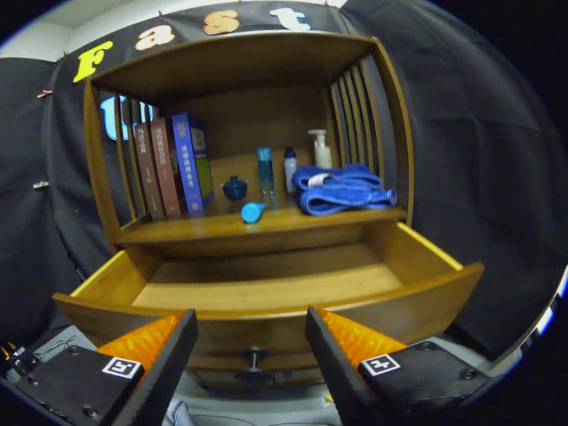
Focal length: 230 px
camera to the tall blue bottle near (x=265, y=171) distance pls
0.580 m

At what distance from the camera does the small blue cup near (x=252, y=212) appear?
0.385 m

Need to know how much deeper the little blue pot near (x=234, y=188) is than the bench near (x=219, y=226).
0.177 m

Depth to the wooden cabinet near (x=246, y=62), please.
0.397 m

